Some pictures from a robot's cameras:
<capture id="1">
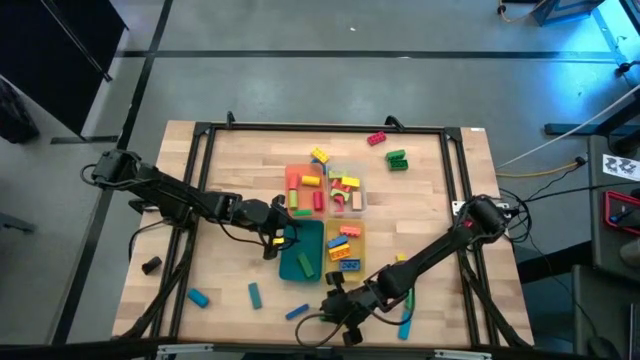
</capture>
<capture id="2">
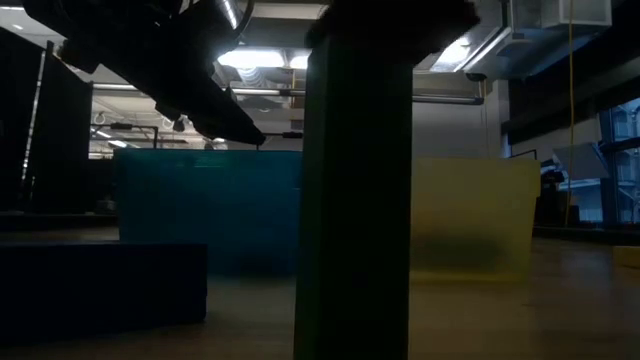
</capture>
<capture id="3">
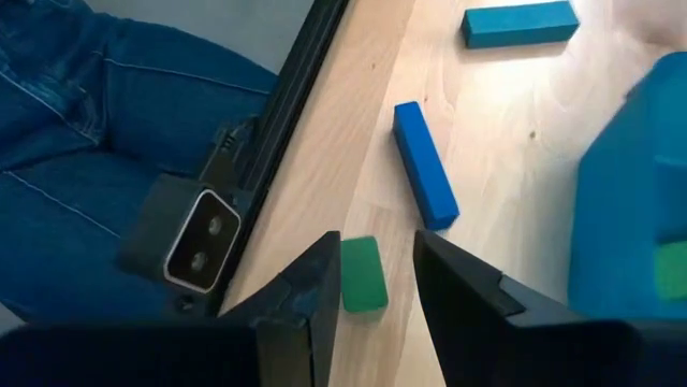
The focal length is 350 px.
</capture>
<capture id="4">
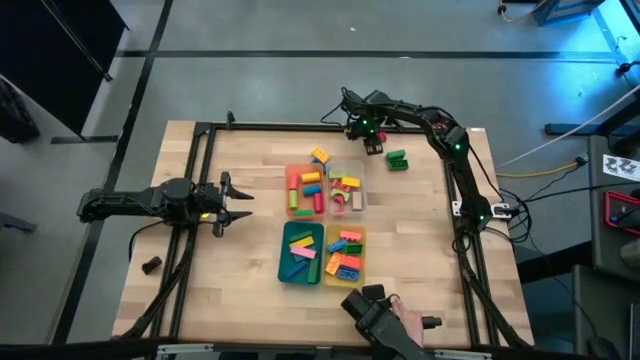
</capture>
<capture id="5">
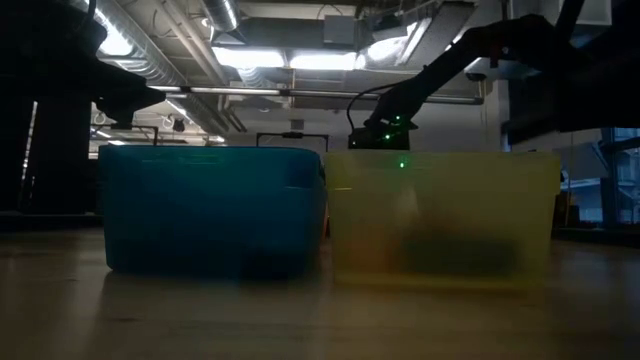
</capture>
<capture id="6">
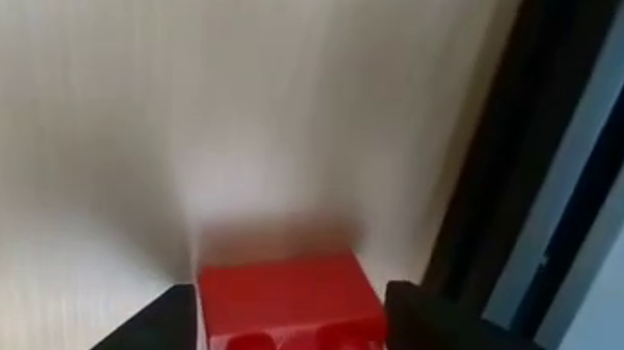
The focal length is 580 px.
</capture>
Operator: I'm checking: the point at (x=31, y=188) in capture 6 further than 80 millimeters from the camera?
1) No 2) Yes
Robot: 2)
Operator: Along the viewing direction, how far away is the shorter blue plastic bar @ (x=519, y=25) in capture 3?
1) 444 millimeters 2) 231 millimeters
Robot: 2)
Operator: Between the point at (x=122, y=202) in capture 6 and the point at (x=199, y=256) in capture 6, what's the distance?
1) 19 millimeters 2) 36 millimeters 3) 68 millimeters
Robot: 1)
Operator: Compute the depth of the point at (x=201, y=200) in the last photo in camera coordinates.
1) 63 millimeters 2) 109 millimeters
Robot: 2)
